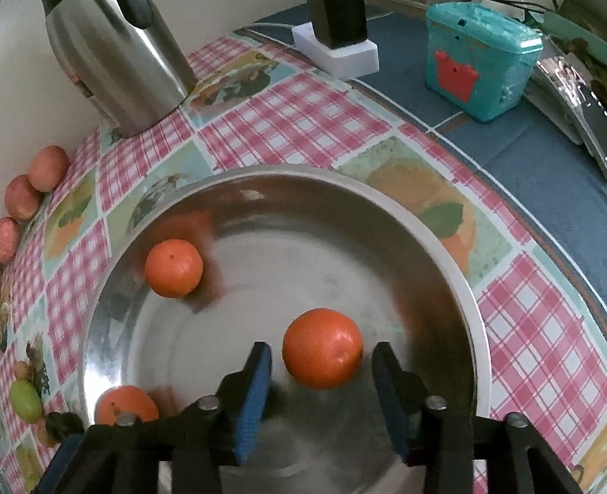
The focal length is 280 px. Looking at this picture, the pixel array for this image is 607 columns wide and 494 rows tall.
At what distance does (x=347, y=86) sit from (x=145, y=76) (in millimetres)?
214

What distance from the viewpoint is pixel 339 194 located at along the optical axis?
0.14 metres

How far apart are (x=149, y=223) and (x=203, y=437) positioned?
0.468 feet

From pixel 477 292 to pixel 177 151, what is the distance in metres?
0.26

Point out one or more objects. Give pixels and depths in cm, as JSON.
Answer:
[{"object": "smaller orange", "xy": [174, 267], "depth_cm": 15.1}, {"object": "round steel dish", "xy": [459, 278], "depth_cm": 10.6}]

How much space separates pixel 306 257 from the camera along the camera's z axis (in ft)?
0.53

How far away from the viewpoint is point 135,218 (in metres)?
0.21

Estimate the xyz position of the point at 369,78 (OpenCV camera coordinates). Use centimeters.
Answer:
(5.8, -15.9, 22.6)

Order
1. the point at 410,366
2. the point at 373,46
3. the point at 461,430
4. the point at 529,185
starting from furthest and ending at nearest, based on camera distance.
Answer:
the point at 373,46 → the point at 529,185 → the point at 410,366 → the point at 461,430

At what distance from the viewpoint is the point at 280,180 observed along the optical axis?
0.15m

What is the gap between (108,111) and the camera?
0.799ft

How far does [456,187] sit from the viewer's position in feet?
0.53

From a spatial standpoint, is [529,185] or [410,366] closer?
[410,366]

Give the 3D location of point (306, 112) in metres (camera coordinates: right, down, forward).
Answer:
(0.001, -0.112, 0.217)

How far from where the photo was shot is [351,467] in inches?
4.29

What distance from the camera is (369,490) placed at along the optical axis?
0.325ft

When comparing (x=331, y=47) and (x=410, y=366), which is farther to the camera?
(x=331, y=47)

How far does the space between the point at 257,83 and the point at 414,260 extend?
0.24m
